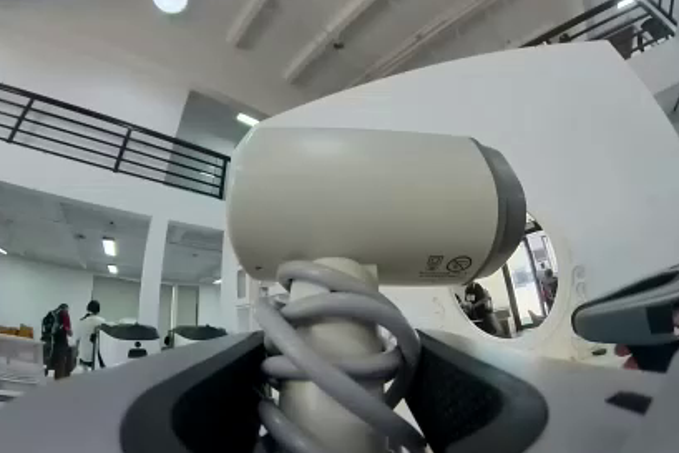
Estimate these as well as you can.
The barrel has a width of 0.052 m.
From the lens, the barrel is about 0.078 m away.
